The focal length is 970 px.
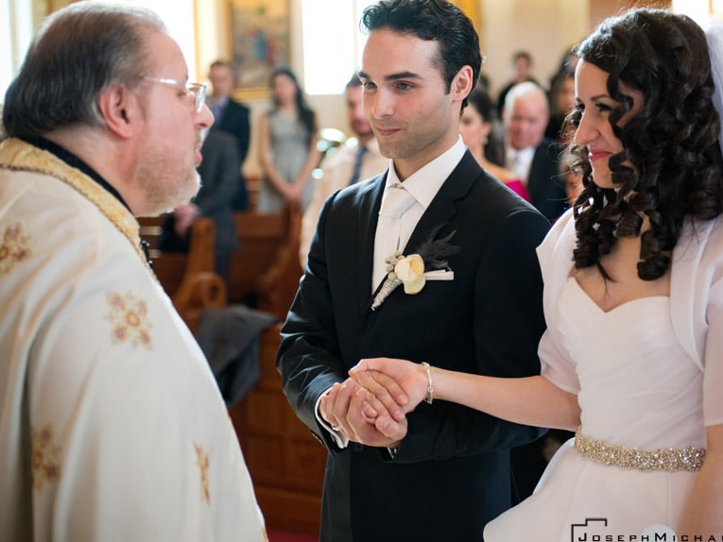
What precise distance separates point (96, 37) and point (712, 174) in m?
1.25

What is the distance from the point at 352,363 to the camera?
2.53m

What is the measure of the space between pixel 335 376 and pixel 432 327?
285mm

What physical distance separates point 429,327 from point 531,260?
304 mm

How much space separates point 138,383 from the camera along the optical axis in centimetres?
164

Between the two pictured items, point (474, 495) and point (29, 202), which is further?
point (474, 495)

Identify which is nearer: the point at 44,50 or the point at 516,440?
the point at 44,50

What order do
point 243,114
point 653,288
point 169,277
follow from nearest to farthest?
point 653,288, point 169,277, point 243,114

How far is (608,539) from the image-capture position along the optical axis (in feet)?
6.64

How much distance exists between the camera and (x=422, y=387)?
2209 mm

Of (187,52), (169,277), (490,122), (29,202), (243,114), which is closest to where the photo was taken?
(29,202)

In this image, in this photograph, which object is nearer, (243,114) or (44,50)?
(44,50)

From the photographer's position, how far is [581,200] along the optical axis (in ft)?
7.52

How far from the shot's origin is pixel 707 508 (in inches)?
74.8

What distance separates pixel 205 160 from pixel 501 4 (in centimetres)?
962

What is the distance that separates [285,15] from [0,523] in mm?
13926

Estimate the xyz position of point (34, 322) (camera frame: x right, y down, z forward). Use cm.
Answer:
(-54, 8, 161)

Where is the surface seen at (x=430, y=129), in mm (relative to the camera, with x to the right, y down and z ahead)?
(177, -362, 2480)

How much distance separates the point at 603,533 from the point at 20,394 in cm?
120

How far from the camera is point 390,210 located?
8.37 feet

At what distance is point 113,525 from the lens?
63.1 inches

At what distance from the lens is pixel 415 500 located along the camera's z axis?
2.42 metres

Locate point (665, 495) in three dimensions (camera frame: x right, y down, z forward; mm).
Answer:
(635, 469, 2011)
